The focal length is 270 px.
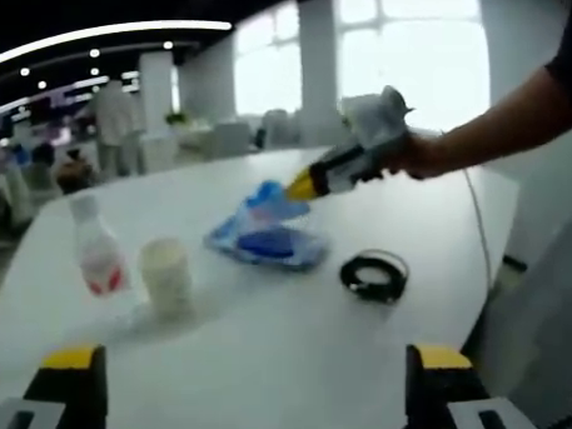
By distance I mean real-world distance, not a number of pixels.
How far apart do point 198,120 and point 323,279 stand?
145.08 inches

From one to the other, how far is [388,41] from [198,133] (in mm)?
2587

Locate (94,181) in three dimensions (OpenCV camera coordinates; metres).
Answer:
(-1.697, -0.337, 1.933)

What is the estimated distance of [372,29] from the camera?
2.253 m

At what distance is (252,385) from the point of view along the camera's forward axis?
8.63 inches

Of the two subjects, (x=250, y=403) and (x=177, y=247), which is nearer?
(x=250, y=403)

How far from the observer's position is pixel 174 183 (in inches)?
34.11

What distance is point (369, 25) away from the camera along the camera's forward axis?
7.397ft

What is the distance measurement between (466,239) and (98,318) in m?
0.727

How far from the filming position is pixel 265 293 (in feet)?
1.173

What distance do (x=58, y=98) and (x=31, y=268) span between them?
290.1 cm

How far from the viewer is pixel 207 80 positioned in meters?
4.992

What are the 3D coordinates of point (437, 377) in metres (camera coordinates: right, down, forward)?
(0.057, 0.055, 0.070)

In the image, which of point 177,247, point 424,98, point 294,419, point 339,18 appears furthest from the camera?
point 339,18

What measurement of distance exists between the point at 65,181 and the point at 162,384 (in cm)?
237.7

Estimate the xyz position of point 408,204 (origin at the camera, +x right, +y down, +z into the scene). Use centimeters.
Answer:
(35.3, -3.4, 70.8)

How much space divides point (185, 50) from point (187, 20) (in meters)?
2.192

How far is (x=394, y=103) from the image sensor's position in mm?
257

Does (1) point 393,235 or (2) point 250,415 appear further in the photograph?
(1) point 393,235

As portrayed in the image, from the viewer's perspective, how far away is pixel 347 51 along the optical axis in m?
2.609

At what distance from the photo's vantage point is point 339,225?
0.571 m

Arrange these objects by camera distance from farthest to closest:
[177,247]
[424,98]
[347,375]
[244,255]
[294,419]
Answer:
1. [424,98]
2. [244,255]
3. [177,247]
4. [347,375]
5. [294,419]

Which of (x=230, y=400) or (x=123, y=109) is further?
(x=123, y=109)
